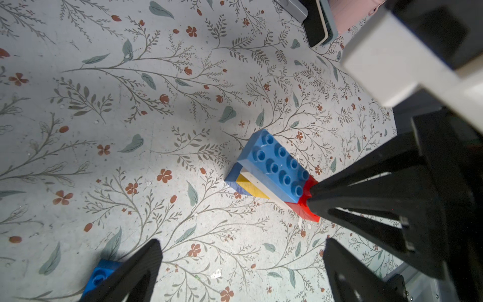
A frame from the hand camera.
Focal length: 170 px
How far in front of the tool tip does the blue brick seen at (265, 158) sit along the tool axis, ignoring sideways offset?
Around 5.7 centimeters

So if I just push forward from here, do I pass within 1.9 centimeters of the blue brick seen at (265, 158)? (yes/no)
No

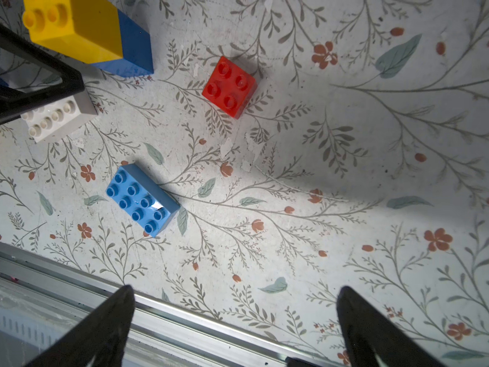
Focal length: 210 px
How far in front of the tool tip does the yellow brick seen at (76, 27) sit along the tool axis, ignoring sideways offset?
Around 7.7 centimeters

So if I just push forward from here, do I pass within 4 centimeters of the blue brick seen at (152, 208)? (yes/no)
No

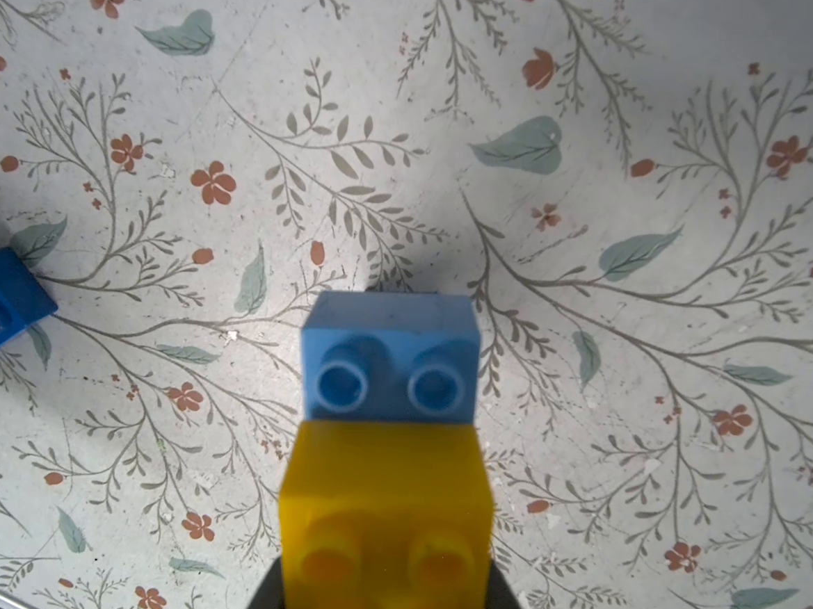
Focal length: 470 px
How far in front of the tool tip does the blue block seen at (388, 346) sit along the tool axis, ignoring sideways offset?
Around 1.0 centimeters

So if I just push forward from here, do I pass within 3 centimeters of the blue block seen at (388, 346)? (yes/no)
No

